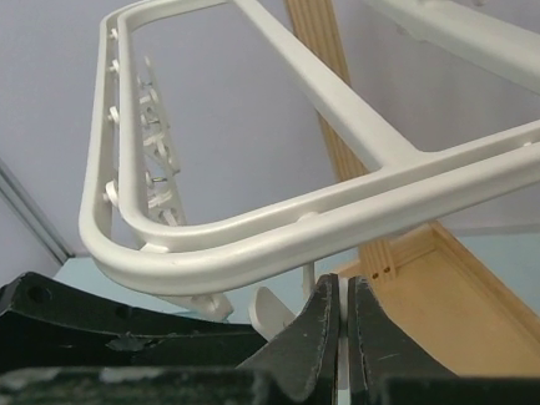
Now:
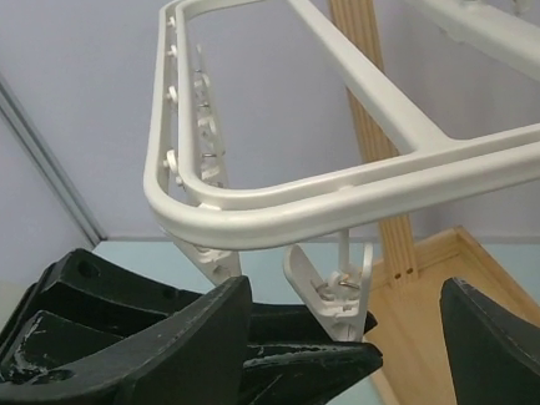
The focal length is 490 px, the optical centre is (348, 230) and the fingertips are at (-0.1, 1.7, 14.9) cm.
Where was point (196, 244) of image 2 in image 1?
[142, 292]
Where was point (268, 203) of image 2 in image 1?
[222, 240]
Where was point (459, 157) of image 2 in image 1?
[431, 173]
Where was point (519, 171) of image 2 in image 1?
[496, 183]
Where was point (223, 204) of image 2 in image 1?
[171, 245]
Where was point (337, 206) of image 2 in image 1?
[298, 239]
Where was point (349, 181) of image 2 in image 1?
[312, 207]
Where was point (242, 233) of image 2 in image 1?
[193, 278]
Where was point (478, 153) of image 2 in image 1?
[451, 167]
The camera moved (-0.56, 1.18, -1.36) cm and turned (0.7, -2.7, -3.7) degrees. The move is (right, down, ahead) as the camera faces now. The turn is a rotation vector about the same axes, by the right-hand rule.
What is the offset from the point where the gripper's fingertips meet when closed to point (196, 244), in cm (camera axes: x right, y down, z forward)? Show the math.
In image 1: (142, 292)
Lens distortion: small
Without the rotation = (142, 292) rotated by (-0.7, 2.7, 3.7) degrees = (165, 284)
Disparity in y = 284 - 244 = 40 px
Pixels from centre = 284 - 230 = 54 px
Depth = (focal length × move down - pixels from centre × move ahead) / disparity = (490 × 1.18 - 54 × (-1.36)) / 40 = (578.2 - (-73.44)) / 40 = 651.64 / 40 = 16.3 cm
Right of the camera = (x - centre x) × depth / focal length = (196 - 348) × 16.3 / 490 = -5.1 cm
Down from the camera = (y - centre y) × depth / focal length = (244 - 230) × 16.3 / 490 = 0.5 cm
Offset = (right, down, depth) - fingertips = (-5.1, 0.5, 16.3) - (-0.1, 1.7, 14.9) = (-5.0, -1.2, 1.4) cm
Between the fingers? no
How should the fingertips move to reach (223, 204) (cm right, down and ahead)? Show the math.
In image 1: (171, 245)
Lens distortion: small
Without the rotation = (171, 245) rotated by (-0.7, 2.7, 3.7) degrees = (196, 240)
Disparity in y = 240 - 204 = 36 px
Pixels from centre = 240 - 230 = 10 px
Depth = (focal length × move down - pixels from centre × move ahead) / disparity = (490 × 1.18 - 10 × (-1.36)) / 36 = (578.2 - (-13.6)) / 36 = 591.8 / 36 = 16.4 cm
Right of the camera = (x - centre x) × depth / focal length = (223 - 348) × 16.4 / 490 = -4.2 cm
Down from the camera = (y - centre y) × depth / focal length = (204 - 230) × 16.4 / 490 = -0.9 cm
Offset = (right, down, depth) - fingertips = (-4.2, -0.9, 16.4) - (-0.1, 1.7, 14.9) = (-4.1, -2.6, 1.5) cm
Between the fingers? no
